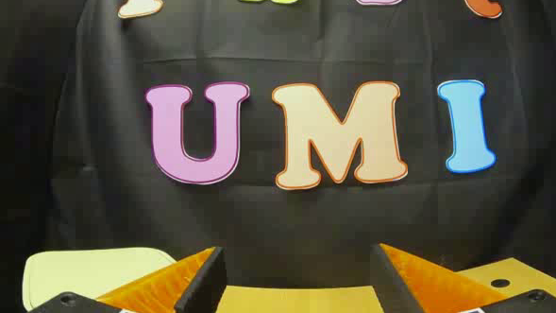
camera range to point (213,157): 729 millimeters
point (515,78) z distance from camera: 613 millimeters
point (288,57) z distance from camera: 720 millimeters
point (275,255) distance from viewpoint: 735 millimeters
